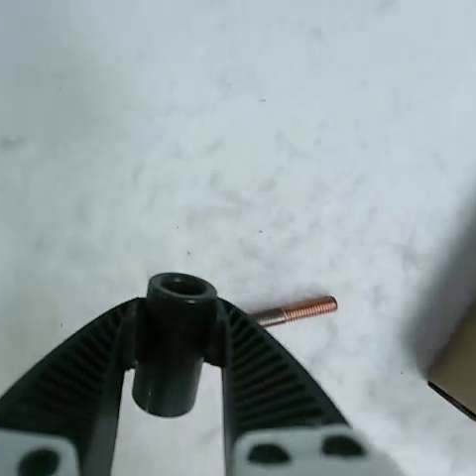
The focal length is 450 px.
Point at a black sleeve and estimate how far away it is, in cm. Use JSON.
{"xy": [176, 357], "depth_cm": 12.3}
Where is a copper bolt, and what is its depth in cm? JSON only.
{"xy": [296, 311], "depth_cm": 24.0}
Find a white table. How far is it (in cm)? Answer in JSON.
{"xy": [59, 118], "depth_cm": 24.9}
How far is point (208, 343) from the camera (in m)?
0.13
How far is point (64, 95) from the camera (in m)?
0.25
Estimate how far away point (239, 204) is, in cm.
24.4
